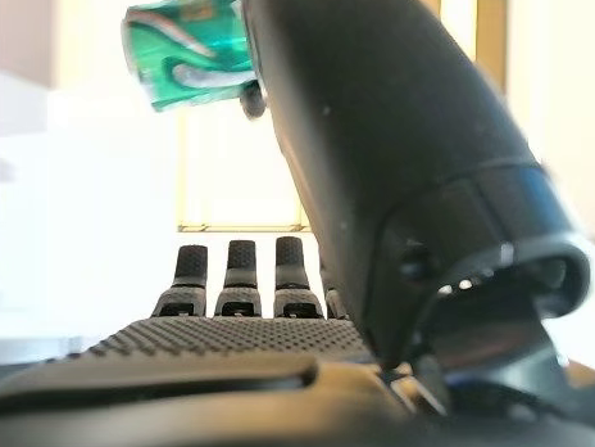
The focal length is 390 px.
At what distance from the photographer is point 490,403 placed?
5.2 centimetres

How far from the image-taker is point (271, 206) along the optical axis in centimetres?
92.1

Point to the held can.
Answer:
[182, 50]

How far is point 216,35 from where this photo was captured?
0.19 m

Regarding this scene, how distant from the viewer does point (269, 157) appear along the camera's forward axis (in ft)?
3.01

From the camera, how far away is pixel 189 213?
34.41 inches
